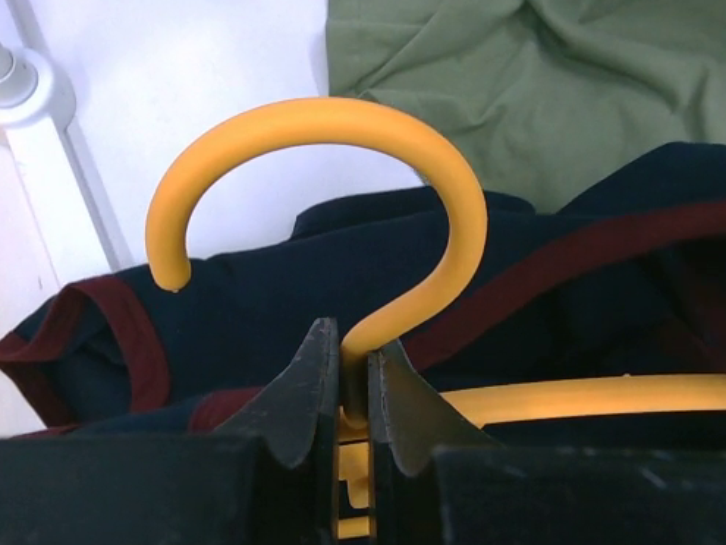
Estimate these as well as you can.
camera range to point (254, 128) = 82 mm.
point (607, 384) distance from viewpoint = 148 mm.
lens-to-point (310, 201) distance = 355 mm.
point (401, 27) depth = 366 mm.
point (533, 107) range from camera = 349 mm.
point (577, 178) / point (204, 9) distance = 277 mm.
